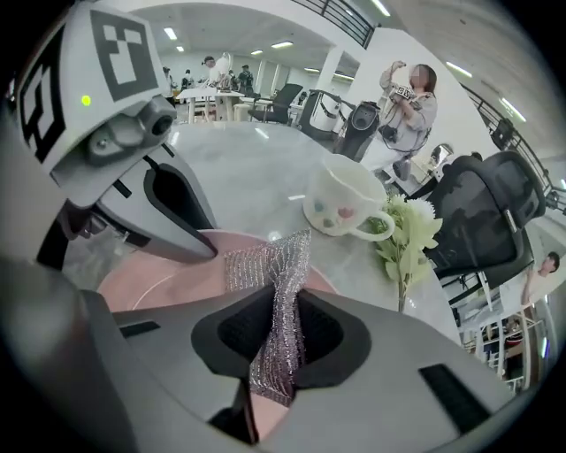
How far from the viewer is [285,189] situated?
0.24 meters

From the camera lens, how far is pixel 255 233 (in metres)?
0.17

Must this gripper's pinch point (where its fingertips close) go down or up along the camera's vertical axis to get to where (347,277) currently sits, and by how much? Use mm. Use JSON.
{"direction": "down", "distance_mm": 21}

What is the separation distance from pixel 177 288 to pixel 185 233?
64 millimetres

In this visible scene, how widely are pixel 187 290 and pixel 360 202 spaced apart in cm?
19.8

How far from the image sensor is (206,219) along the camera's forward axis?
0.395 feet

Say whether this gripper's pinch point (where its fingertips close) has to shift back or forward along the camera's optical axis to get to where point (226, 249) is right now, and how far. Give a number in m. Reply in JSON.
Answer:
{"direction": "forward", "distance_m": 0.030}

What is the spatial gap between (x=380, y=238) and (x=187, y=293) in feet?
0.80

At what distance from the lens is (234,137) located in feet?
1.11

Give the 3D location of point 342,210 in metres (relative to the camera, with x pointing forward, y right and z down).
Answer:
(0.150, 0.068, -0.014)

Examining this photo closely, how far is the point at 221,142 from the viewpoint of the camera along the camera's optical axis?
0.994 ft

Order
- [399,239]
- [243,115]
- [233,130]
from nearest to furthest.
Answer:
1. [399,239]
2. [233,130]
3. [243,115]

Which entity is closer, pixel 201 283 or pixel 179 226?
pixel 179 226

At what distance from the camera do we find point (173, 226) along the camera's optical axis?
8.3cm

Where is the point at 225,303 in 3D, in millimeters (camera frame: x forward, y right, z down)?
(70, -35, 49)

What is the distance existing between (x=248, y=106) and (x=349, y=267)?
3014 mm

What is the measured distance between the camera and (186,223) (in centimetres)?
9.5

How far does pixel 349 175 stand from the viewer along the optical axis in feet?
0.63

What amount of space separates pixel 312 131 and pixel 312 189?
3.43 meters

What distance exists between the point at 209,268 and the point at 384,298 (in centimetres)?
23.5

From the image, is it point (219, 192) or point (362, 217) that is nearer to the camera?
point (362, 217)

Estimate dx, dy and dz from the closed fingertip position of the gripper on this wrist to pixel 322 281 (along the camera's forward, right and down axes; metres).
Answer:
(0.025, 0.047, 0.009)

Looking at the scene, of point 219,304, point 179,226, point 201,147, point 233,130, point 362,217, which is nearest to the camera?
point 219,304

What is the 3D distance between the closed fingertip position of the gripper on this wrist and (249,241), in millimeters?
53

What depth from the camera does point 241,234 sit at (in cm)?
13.5

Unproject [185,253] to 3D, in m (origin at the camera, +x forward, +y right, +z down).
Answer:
(0.092, -0.079, 0.025)

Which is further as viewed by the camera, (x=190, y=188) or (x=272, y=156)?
(x=272, y=156)
